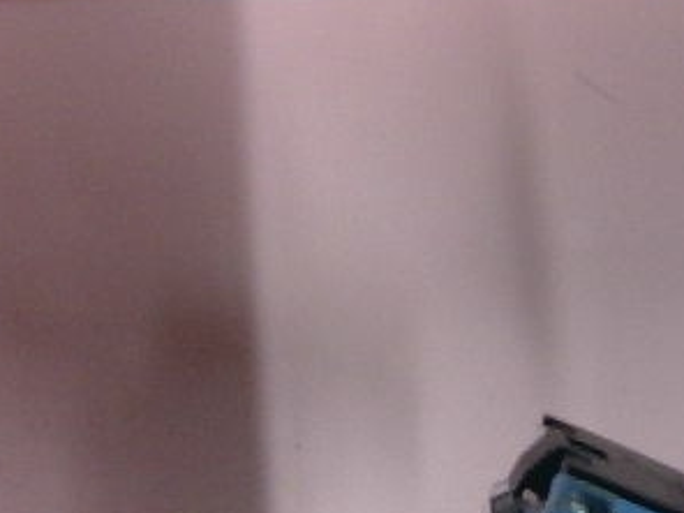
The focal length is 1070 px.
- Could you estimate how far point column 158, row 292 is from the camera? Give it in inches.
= 8.7
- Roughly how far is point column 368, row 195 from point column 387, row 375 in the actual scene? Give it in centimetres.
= 3.7
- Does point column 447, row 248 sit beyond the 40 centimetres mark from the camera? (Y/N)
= N.
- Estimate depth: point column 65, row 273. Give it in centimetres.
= 22.1
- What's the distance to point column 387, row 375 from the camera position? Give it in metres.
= 0.219
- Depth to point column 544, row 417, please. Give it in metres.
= 0.217
